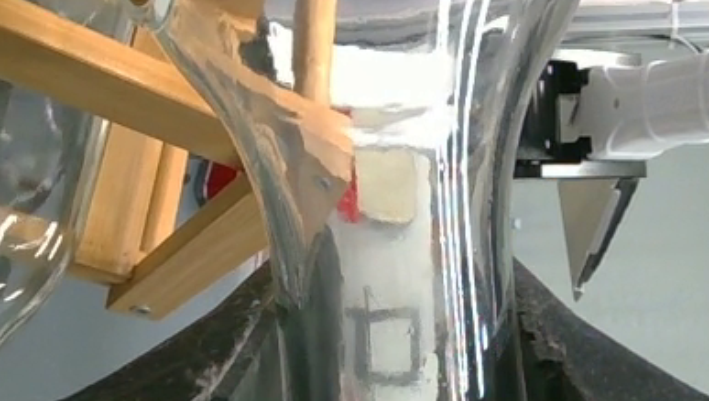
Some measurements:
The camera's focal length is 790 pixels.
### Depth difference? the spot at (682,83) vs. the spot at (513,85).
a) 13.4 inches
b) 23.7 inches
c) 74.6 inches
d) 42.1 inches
a

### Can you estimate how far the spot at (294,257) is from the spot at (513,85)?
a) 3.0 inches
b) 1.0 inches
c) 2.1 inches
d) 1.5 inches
d

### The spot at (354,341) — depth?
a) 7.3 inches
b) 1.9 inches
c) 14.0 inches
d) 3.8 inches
d

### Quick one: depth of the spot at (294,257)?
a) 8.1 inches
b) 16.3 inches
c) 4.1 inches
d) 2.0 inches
c

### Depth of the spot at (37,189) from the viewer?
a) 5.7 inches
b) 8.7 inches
b

